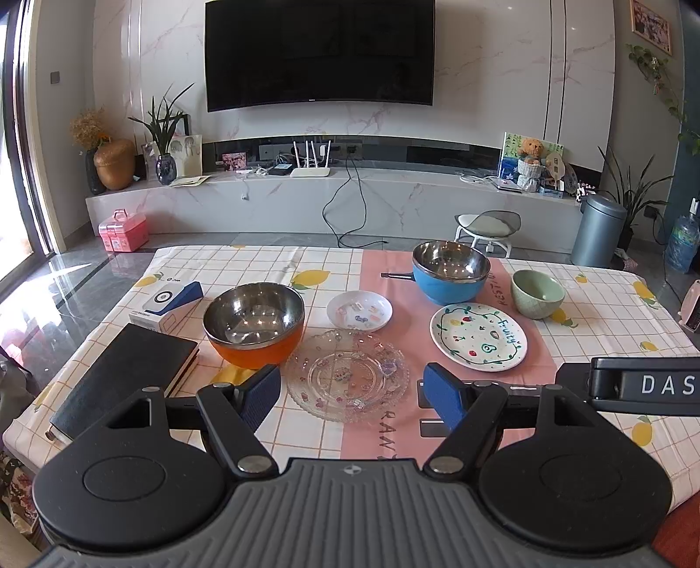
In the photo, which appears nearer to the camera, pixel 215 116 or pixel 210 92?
pixel 210 92

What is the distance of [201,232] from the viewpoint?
168.7 cm

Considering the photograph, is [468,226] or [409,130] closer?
[468,226]

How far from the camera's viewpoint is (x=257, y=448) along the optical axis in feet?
0.217

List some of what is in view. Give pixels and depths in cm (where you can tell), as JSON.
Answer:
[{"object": "green bowl", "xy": [537, 292]}, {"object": "orange steel-lined bowl", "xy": [254, 325], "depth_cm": 39.4}, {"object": "black notebook", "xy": [127, 371], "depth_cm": 33.3}, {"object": "white-blue box", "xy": [169, 306], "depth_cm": 44.0}, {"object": "blue steel-lined bowl", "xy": [451, 271]}, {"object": "small white plate", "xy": [360, 311], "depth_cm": 48.4}]

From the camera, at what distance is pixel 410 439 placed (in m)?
0.308

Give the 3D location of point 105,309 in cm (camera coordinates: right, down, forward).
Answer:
(-109.0, 8.0, 114.6)

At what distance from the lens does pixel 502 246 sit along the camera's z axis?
1.380m

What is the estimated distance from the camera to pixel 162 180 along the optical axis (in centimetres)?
159.7

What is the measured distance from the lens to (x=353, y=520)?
45mm

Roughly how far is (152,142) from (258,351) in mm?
1935

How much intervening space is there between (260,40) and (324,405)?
5.549 ft

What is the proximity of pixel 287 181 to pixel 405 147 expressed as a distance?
2.139ft

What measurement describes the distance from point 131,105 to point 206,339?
2034 mm

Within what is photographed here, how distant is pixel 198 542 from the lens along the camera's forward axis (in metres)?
0.036

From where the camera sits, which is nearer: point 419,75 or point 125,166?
point 419,75

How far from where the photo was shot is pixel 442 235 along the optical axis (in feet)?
5.211

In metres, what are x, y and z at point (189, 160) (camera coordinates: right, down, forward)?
(-0.951, -0.774, 1.644)
